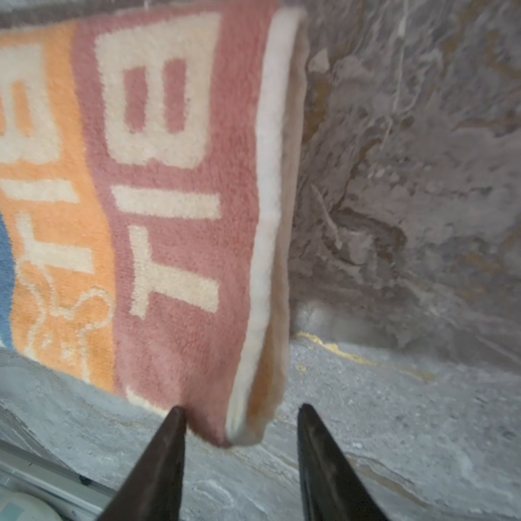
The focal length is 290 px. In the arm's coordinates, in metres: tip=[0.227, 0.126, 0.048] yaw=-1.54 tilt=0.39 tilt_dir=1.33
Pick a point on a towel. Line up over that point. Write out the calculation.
Towel: pixel (71, 163)
Spot straight below the gripper: (238, 421)
Gap right in the image ~ -0.065 m
Gap up in the image ~ 0.073 m
Image right, in the arm's axes = (cos(yaw), sin(yaw)) = (cos(-1.54), sin(-1.54)) = (0.031, -1.000)
Image up, in the arm's axes = (-sin(yaw), cos(yaw)) = (1.000, 0.031)
Move = gap right * image right + gap up * image up = -0.065 * (0.031, -1.000) + 0.073 * (1.000, 0.031) = (0.071, 0.067) m
New position = tip + move = (0.227, 0.126) + (0.071, 0.067) = (0.298, 0.193) m
Distance to move = sqrt(0.071**2 + 0.067**2) = 0.098 m
Already lined up (within 0.02 m)? 0.098 >= 0.02, so no
